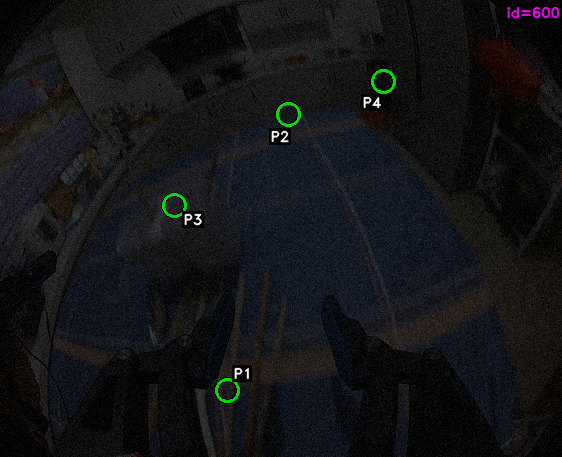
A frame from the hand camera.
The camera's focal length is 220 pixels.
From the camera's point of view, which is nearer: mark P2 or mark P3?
mark P3
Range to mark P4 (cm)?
156.8
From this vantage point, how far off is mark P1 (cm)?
18.1
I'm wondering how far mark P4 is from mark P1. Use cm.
256.9
